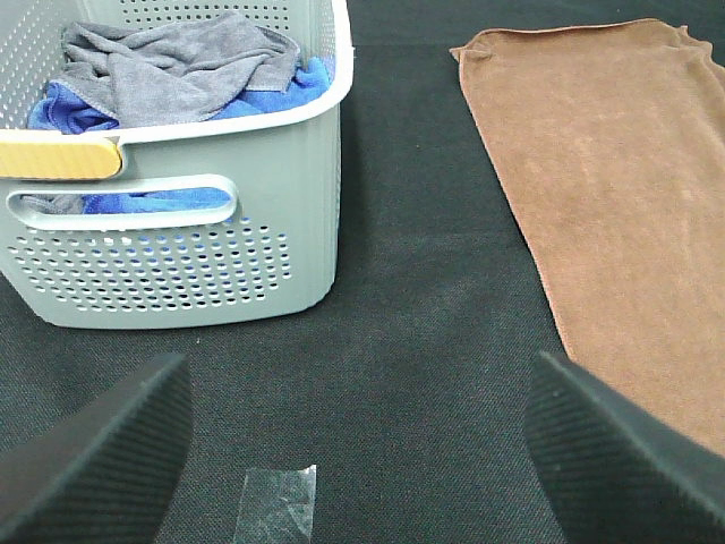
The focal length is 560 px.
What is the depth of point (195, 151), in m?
0.29
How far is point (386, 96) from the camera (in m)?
0.64
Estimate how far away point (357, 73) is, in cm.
66.9
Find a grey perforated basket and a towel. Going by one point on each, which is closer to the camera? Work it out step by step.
Grey perforated basket: pixel (195, 269), depth ≈ 36.5 cm
Towel: pixel (175, 73), depth ≈ 57.7 cm
Comparison: 36.5 < 57.7
Closer: grey perforated basket
